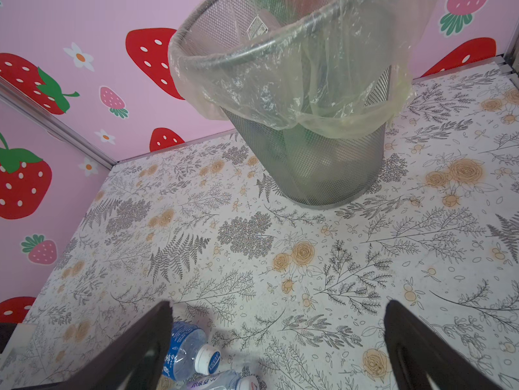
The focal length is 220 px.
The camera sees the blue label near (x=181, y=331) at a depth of 12.7 in.
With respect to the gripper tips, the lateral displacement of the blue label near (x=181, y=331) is 5.7 in left.
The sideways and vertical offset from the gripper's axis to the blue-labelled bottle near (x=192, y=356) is 4.8 in left and 9.6 in down.
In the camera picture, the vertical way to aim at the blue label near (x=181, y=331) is down.
